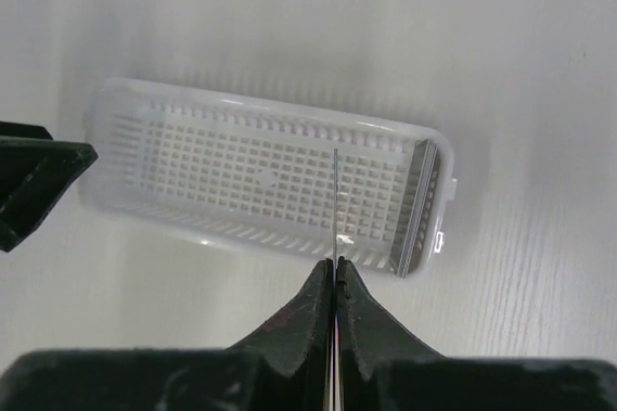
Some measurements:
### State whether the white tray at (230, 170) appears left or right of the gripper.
Left.

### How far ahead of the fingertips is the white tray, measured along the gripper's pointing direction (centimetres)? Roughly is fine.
Roughly 16cm.

